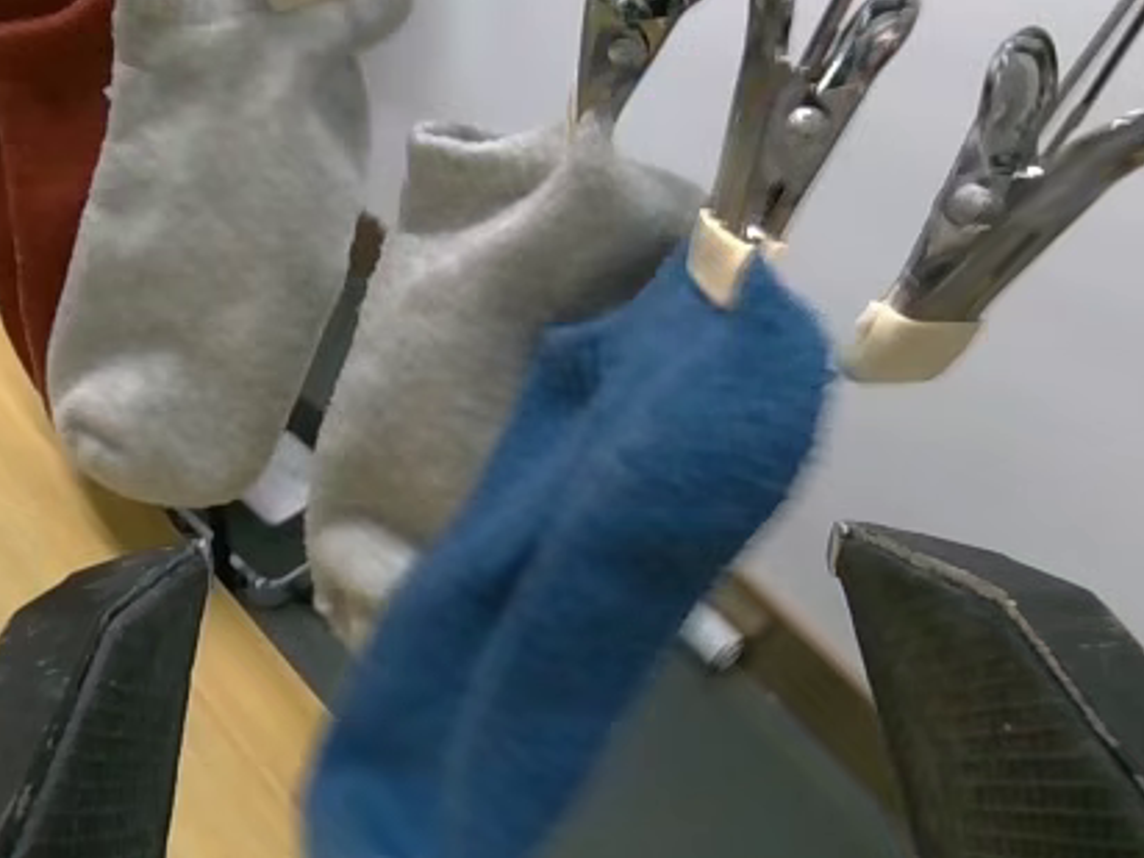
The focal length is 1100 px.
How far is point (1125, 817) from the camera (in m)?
0.063
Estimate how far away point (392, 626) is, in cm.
24.0
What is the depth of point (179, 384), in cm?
31.7
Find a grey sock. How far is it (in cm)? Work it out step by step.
Pixel: (206, 273)
Endpoints: (96, 180), (354, 225)
Apparent size = √((354 − 96)² + (225 − 180)²) = 262 px
True size ≈ 7.0 cm
Distance from the camera = focal length × true size ÷ apparent size = 1100 × 7.0 ÷ 262 = 29.4 cm
